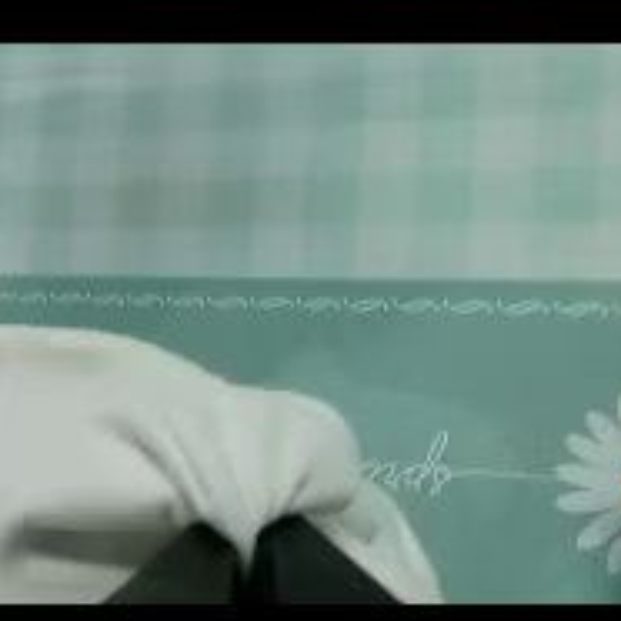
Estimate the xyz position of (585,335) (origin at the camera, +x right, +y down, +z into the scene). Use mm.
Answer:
(177, 17, 516)

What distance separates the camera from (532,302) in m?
0.528

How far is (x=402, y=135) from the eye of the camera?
572 millimetres

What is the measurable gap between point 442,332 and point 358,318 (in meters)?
0.059

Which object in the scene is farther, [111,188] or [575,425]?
[111,188]

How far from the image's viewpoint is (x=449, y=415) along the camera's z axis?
0.527 meters

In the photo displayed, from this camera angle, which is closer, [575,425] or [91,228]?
[575,425]

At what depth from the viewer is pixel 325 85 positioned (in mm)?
593

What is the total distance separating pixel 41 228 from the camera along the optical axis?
627 millimetres

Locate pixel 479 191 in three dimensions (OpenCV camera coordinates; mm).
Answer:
(116, -81, 552)

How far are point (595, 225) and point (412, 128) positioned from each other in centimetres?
14.3

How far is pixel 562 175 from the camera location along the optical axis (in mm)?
541

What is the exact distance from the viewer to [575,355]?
51.5cm

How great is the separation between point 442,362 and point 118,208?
28.2 centimetres

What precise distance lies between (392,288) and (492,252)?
0.071m

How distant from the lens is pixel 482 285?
0.538 m

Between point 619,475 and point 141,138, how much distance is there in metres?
0.426

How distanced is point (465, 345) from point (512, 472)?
0.293 ft

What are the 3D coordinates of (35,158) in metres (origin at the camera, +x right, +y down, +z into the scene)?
(-0.232, -0.128, 0.638)

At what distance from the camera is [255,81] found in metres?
0.607
